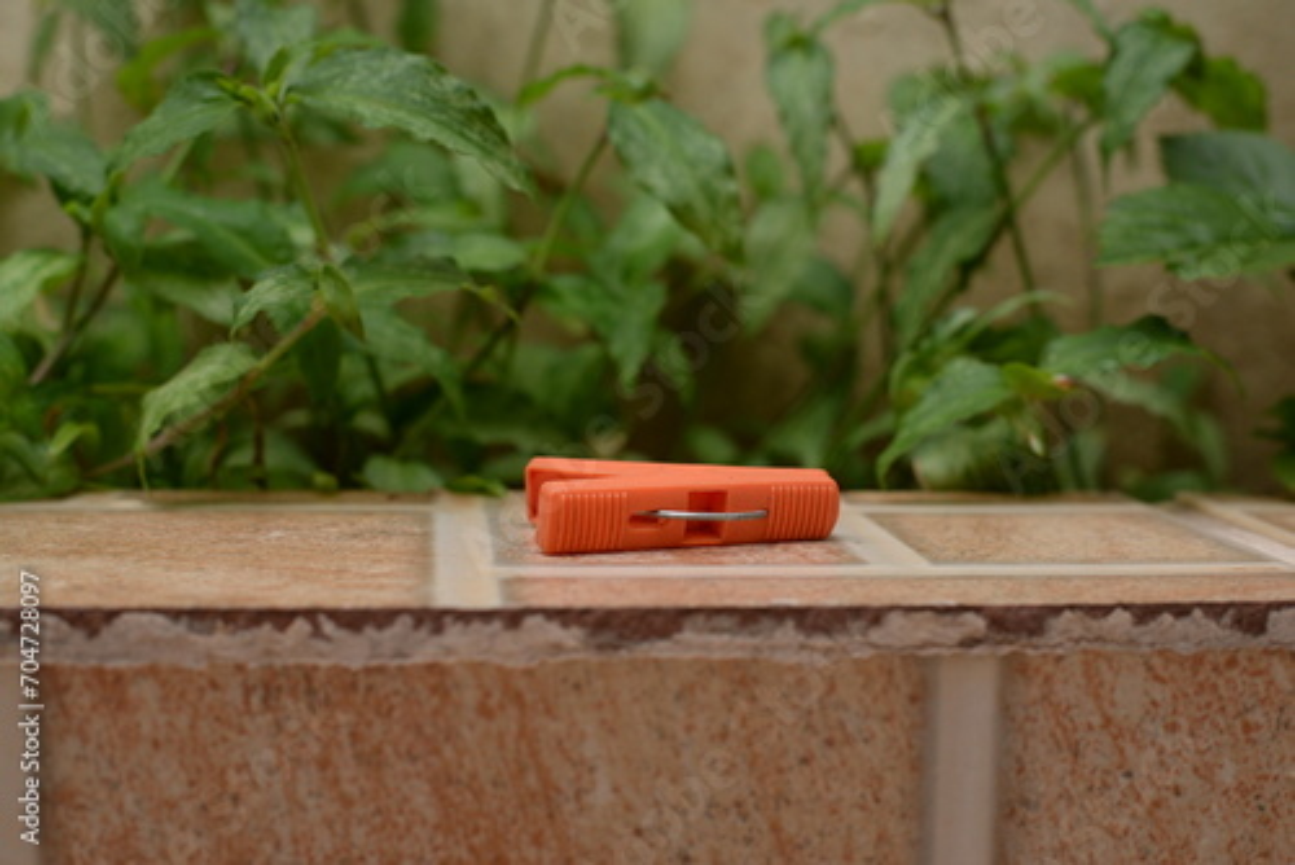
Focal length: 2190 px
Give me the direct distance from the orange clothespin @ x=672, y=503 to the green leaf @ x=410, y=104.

0.126 m.

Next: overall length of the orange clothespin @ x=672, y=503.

0.075 m.

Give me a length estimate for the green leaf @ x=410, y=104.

0.063 m.

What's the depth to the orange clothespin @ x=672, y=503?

0.526 m.

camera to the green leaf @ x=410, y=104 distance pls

0.560 m.

